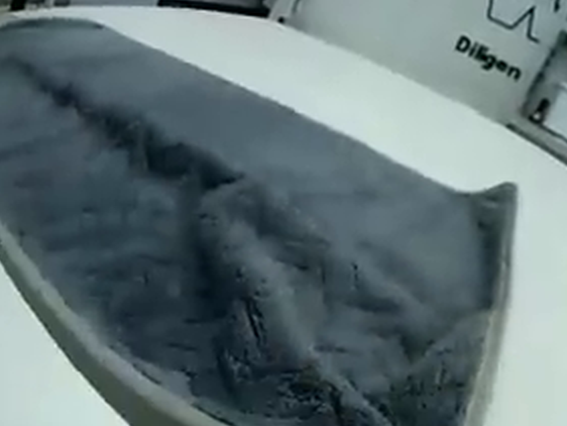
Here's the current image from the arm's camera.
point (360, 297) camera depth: 19.4 centimeters
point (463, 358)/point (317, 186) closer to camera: point (463, 358)
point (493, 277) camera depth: 23.1 centimeters
